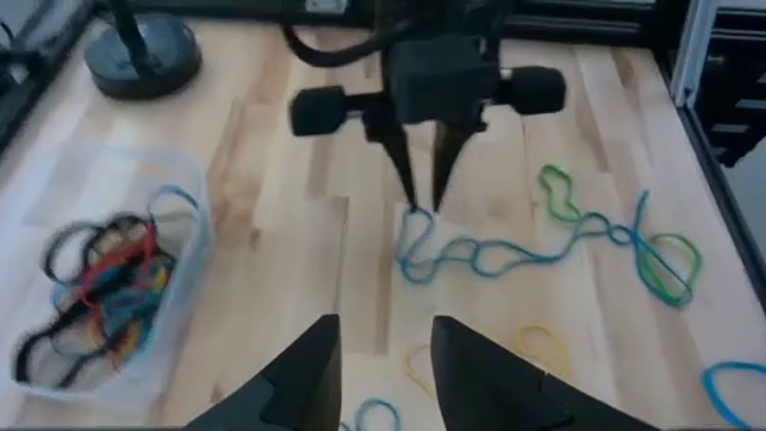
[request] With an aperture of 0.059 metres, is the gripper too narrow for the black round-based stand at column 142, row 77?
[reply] Yes.
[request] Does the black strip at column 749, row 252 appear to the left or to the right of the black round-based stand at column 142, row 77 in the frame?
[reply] Right.
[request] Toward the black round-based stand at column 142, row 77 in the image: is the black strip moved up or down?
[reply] Up.
